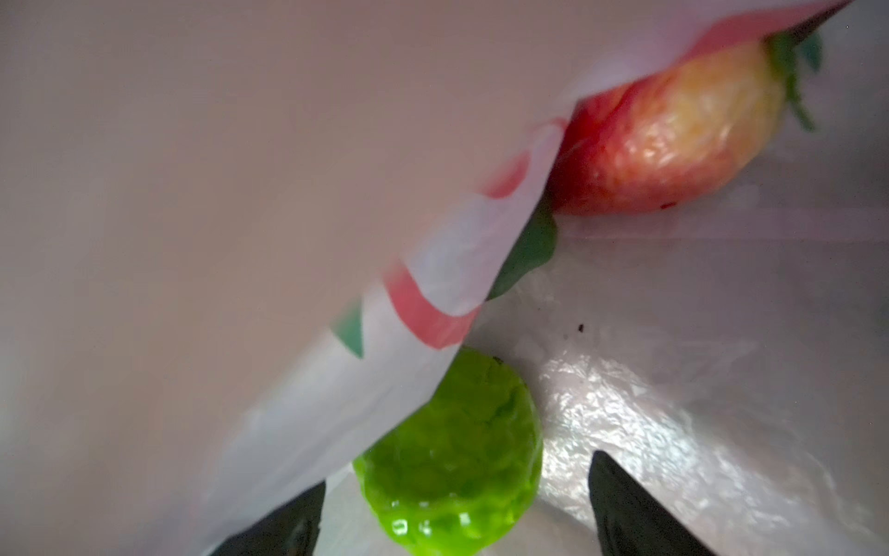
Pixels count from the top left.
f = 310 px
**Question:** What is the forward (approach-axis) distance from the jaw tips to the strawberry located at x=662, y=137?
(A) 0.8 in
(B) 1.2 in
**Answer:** (B) 1.2 in

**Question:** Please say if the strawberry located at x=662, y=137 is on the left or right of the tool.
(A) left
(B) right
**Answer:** (B) right

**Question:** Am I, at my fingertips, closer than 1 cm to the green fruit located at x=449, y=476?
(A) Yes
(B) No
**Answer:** (B) No

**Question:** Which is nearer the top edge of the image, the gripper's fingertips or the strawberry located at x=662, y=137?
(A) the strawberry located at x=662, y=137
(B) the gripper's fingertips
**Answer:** (A) the strawberry located at x=662, y=137

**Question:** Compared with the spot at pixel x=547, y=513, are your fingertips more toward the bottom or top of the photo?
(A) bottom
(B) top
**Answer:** (B) top

